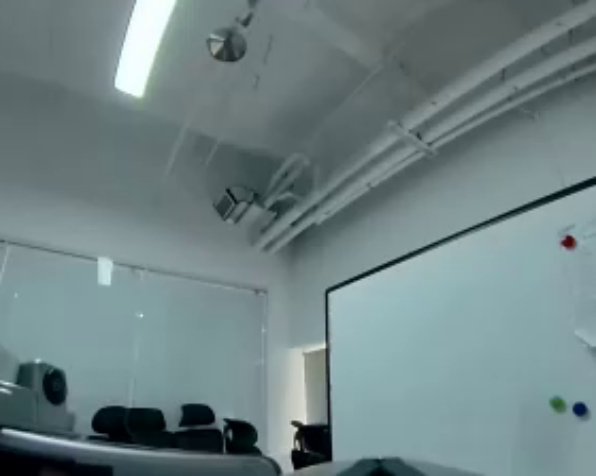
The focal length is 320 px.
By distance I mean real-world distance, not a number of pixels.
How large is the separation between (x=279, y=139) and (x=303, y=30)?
1.03m

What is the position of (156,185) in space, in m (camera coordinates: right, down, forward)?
(-1.304, -0.501, 3.033)

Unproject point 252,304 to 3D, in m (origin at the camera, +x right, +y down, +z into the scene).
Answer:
(-0.448, 0.625, 3.070)

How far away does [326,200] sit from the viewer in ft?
8.42

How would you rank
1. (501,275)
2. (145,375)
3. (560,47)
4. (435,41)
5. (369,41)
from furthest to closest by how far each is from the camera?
(145,375) → (369,41) → (435,41) → (560,47) → (501,275)

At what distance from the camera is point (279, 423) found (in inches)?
105.95

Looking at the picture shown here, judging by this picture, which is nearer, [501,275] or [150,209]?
[501,275]

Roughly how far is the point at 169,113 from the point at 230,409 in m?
2.58

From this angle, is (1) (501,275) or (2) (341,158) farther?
(2) (341,158)

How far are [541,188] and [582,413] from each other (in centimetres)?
134.8

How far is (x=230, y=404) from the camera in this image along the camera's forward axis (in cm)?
257.9

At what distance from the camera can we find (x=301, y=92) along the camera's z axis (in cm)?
257.7

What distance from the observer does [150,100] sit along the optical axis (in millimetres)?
2699

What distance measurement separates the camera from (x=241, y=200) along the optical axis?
9.987 ft

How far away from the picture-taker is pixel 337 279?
2686mm

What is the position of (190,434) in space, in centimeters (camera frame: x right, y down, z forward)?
(-86.2, 139.6, 211.4)

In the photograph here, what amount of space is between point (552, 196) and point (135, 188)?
3094 millimetres

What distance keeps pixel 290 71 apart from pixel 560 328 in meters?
2.48

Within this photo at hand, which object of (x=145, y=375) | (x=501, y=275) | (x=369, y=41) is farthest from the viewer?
(x=145, y=375)

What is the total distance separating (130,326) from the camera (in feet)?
8.09

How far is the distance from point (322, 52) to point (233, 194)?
4.645 feet

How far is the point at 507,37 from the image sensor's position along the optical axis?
5.544 feet
